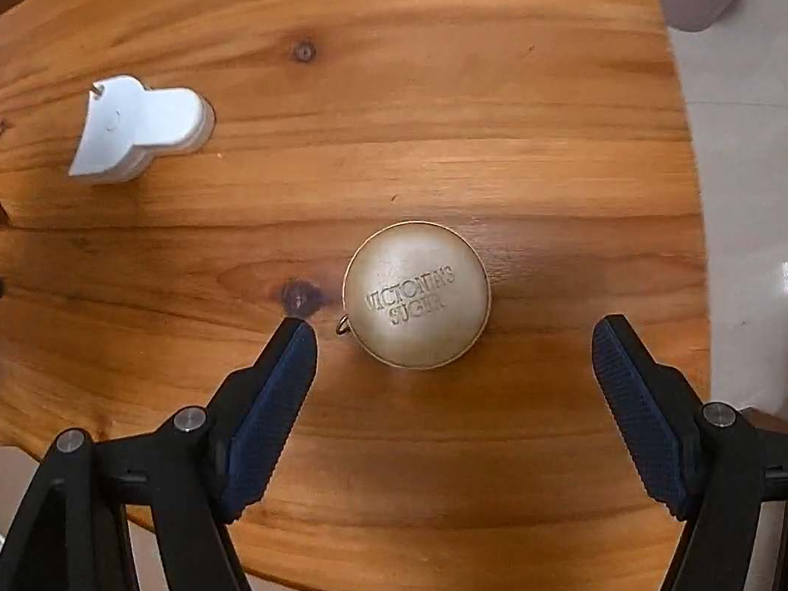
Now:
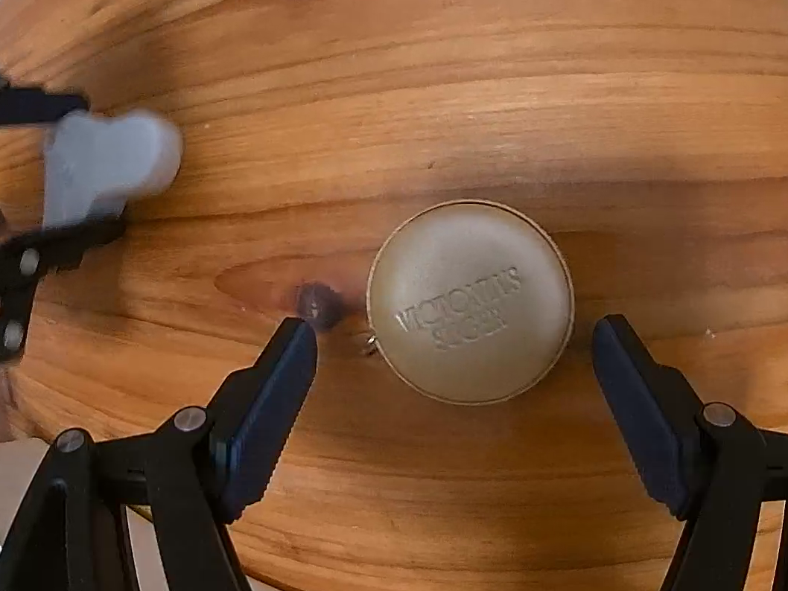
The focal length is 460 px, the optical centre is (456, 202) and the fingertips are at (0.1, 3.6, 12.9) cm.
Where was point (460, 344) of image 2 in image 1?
[409, 321]
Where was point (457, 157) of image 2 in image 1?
[412, 193]
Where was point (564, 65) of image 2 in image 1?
[493, 131]
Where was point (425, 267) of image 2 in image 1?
[387, 264]
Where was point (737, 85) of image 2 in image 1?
[622, 148]
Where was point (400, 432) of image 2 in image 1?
[358, 398]
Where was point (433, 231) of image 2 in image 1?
[394, 239]
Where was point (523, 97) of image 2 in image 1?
[463, 153]
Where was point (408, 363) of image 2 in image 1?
[370, 336]
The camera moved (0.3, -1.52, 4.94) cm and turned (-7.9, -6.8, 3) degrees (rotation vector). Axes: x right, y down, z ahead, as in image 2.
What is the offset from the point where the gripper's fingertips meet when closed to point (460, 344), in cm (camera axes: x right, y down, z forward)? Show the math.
Match in image 1: (409, 321)
Lens distortion: small
Without the rotation = (409, 321) rotated by (7.9, 6.8, -3) degrees = (469, 256)
Disparity in y = 256 - 344 = -88 px
Pixels from centre = 256 - 202 = 54 px
Depth = (focal length · move down - pixels from centre · move ahead) / disparity = (460 · (-1.52) - 54 · 4.94) / (-88) = (-699.2 - 266.76) / (-88) = -965.96 / (-88) = 11.0 cm
Right of the camera = (x - centre x) · depth / focal length = (460 - 456) · 11.0 / 460 = 0.1 cm
Down from the camera = (y - centre y) · depth / focal length = (344 - 202) · 11.0 / 460 = 3.4 cm
From the fingertips = (right, down, depth) - fingertips = (0.1, 3.4, 11.0) - (0.1, 3.6, 12.9) = (0.0, -0.2, -1.9) cm
Would closing now pinch that exact spot? yes
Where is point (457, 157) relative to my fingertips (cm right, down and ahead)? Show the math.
Match in image 1: (412, 193)
Lens distortion: small
Without the rotation = (412, 193) rotated by (7.9, 6.8, -3) degrees = (465, 130)
Disparity in y = 130 - 157 = -27 px
Pixels from centre = 130 - 202 = -72 px
Depth = (focal length · move down - pixels from centre · move ahead) / disparity = (460 · (-1.52) - (-72) · 4.94) / (-27) = (-699.2 - (-355.68)) / (-27) = -343.52 / (-27) = 12.7 cm
Right of the camera = (x - centre x) · depth / focal length = (457 - 456) · 12.7 / 460 = 0.0 cm
Down from the camera = (y - centre y) · depth / focal length = (157 - 202) · 12.7 / 460 = -1.2 cm
From the fingertips = (right, down, depth) - fingertips = (0.0, -1.2, 12.7) - (0.1, 3.6, 12.9) = (-0.1, -4.8, -0.2) cm
Would closing now pinch that exact spot? no
